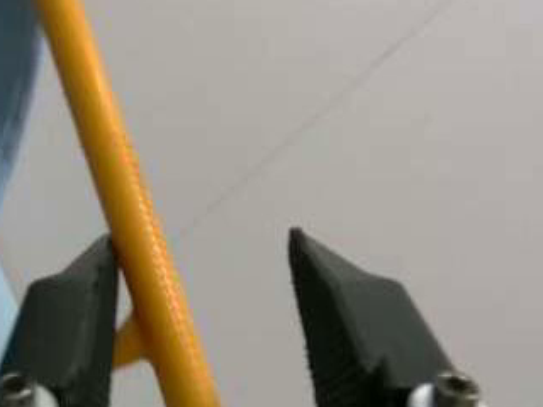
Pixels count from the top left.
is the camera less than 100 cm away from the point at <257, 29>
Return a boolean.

true

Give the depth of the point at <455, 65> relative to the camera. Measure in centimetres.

Relative to the camera, the point at <455, 65> sits at a depth of 71.0 cm.

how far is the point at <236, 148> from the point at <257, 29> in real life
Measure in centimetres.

Taking depth into account, the point at <257, 29> and the point at <236, 148> are 12.3 cm apart.

